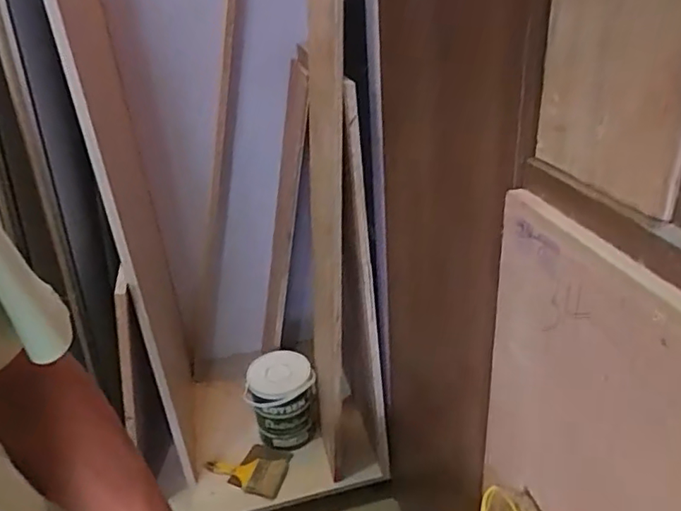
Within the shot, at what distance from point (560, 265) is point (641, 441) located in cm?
16.3

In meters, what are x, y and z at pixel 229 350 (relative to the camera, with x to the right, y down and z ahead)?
(-0.387, 0.330, 1.914)

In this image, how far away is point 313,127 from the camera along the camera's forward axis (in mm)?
1347

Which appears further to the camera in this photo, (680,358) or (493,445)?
(493,445)

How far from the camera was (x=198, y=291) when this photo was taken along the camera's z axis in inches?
71.83

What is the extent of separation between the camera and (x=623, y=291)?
0.436 meters

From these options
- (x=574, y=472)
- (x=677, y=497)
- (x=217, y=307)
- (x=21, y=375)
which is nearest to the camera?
(x=21, y=375)

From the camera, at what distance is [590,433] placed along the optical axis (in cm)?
56.3

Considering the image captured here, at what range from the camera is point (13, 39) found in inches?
35.95

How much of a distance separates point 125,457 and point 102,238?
81.5 cm

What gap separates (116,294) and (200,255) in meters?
0.617

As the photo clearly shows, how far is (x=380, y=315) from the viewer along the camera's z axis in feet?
4.449

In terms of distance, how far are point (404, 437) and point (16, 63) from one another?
116.7cm

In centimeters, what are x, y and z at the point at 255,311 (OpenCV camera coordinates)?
(-29.2, 19.2, 189.2)

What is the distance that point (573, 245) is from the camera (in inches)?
19.52

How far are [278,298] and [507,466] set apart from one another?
108.4cm

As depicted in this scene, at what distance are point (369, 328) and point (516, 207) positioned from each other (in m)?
0.848

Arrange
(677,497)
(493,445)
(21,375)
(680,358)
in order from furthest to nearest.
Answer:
(493,445) → (677,497) → (680,358) → (21,375)

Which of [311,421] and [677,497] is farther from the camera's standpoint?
[311,421]

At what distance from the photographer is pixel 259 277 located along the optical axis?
1858mm

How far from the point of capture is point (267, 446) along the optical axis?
1.602 m

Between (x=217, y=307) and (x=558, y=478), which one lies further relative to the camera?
(x=217, y=307)

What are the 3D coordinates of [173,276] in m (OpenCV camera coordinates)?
(-0.541, 0.067, 1.772)
